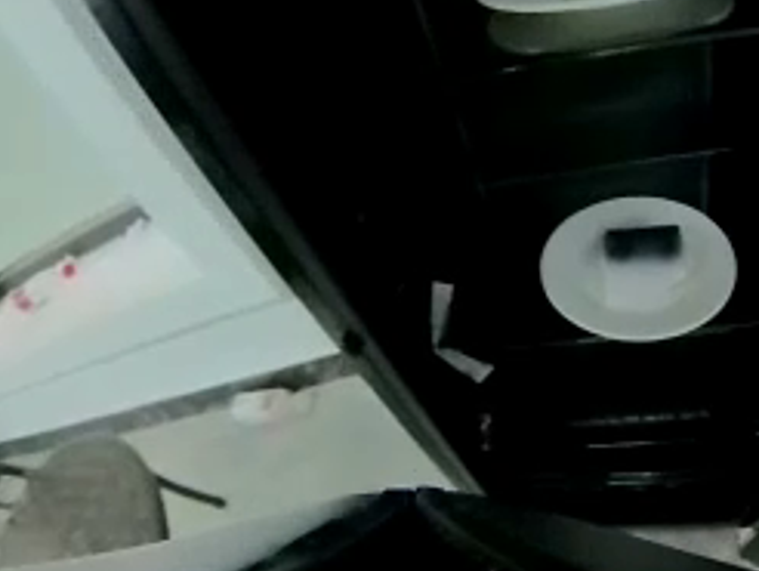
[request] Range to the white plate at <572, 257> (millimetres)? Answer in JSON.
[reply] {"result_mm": 368}
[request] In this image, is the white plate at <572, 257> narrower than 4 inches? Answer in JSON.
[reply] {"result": false}
